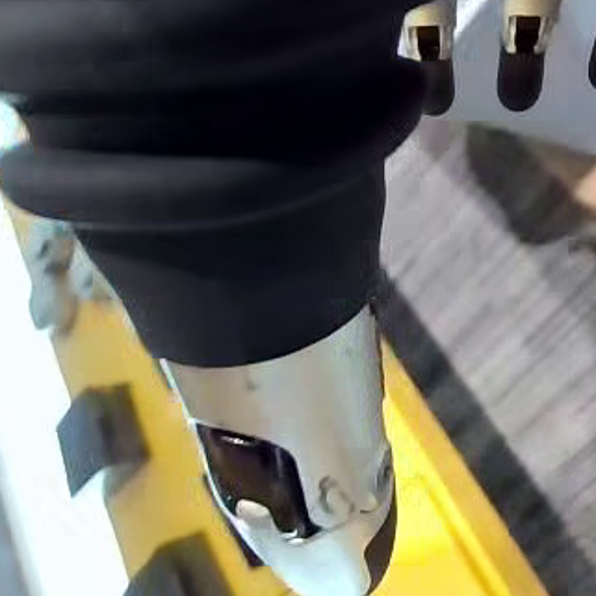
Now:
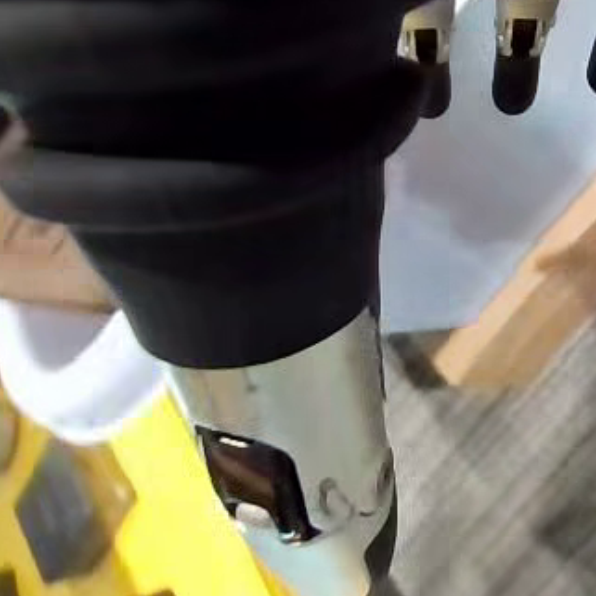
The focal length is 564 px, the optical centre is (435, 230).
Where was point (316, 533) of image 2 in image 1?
on the gripper
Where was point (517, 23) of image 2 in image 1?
on the gripper
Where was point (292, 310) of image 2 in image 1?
on the gripper
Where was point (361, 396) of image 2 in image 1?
on the gripper
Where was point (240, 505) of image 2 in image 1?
on the gripper
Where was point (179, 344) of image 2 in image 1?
on the gripper
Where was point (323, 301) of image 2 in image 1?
on the gripper
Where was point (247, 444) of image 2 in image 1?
on the gripper
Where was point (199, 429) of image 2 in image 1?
on the gripper
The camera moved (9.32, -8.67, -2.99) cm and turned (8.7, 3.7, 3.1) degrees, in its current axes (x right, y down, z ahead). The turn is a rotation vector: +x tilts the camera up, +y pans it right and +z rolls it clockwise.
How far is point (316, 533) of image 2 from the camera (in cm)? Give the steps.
In image 1: it moves with the camera, so can't triangulate
Estimated depth ~ 7.9 cm
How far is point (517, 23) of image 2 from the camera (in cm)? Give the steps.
In image 1: it moves with the camera, so can't triangulate
Estimated depth ~ 14.2 cm
